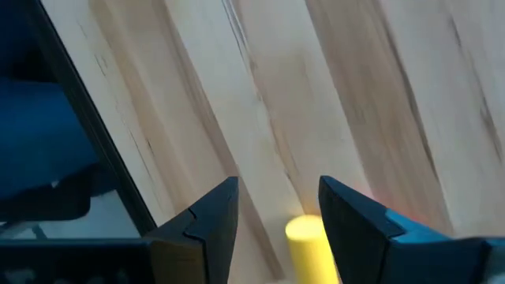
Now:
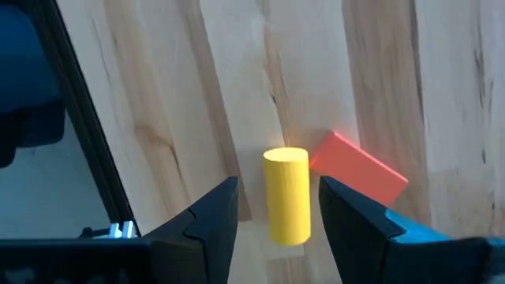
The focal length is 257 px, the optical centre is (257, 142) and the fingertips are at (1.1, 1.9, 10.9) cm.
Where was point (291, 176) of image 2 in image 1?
[314, 251]
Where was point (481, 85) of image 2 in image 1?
[495, 141]
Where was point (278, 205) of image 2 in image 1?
[304, 274]
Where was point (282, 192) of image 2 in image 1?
[305, 264]
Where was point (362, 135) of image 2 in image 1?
[377, 197]
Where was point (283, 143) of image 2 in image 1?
[302, 211]
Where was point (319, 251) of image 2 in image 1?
out of view
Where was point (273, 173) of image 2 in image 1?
[294, 247]
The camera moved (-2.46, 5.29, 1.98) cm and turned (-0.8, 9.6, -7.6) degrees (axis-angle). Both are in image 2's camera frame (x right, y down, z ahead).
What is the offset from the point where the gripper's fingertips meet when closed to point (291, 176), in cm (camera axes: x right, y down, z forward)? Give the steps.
In image 1: (314, 251)
Lens distortion: small
Corrected for the turn = (314, 251) rotated by (0.8, -9.6, 7.6) degrees = (256, 248)
Shift in y = 248 − 176 = 72 px
Pixels from centre = 248 − 142 = 106 px
Depth = (focal length × move down − pixels from centre × move ahead) / shift = (257 × 5.29 − 106 × 1.98) / 72 = (1359.53 − 209.88) / 72 = 1149.65 / 72 = 16.0 cm
Right of the camera = (x − centre x) × depth / focal length = (291 − 257) × 16.0 / 257 = 2.1 cm
Down from the camera = (y − centre y) × depth / focal length = (176 − 142) × 16.0 / 257 = 2.1 cm
From the fingertips = (right, down, depth) − fingertips = (2.1, 2.1, 16.0) − (1.1, 1.9, 10.9) = (1.0, 0.2, 5.1) cm
Would the fingertips close on that exact spot? no
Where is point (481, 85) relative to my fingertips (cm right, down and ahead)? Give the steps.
In image 1: (495, 141)
Lens distortion: small
Corrected for the turn = (495, 141) rotated by (0.8, -9.6, 7.6) degrees = (424, 163)
Shift in y = 163 − 85 = 78 px
Pixels from centre = 163 − 142 = 21 px
Depth = (focal length × move down − pixels from centre × move ahead) / shift = (257 × 5.29 − 21 × 1.98) / 78 = (1359.53 − 41.58) / 78 = 1317.95 / 78 = 16.9 cm
Right of the camera ≈ 14.9 cm
Down from the camera ≈ -3.8 cm
From the fingertips = (right, down, depth) − fingertips = (14.9, -3.8, 16.9) − (1.1, 1.9, 10.9) = (13.8, -5.7, 6.0) cm
Would the fingertips close on that exact spot? no
